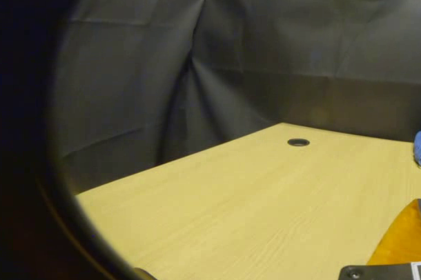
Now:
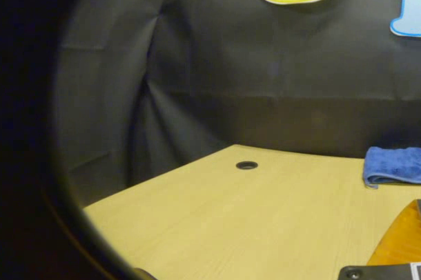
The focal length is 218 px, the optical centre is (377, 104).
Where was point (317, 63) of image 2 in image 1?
[375, 48]
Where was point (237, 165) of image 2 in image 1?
[288, 141]
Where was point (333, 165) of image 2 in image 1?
[383, 147]
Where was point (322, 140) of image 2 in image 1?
[373, 122]
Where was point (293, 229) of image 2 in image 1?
[355, 201]
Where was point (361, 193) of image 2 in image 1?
[413, 173]
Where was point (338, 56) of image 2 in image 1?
[396, 43]
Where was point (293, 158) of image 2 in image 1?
[343, 138]
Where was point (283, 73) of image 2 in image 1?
[340, 55]
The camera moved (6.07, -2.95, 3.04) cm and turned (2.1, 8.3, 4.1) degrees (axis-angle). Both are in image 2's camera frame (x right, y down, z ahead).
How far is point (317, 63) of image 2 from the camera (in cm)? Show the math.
Same point in image 1: (375, 48)
Lens distortion: too large to triangulate
Estimated depth ≈ 59.3 cm
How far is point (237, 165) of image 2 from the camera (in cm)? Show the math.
Same point in image 1: (288, 141)
Lens distortion: too large to triangulate
Estimated depth ≈ 46.8 cm
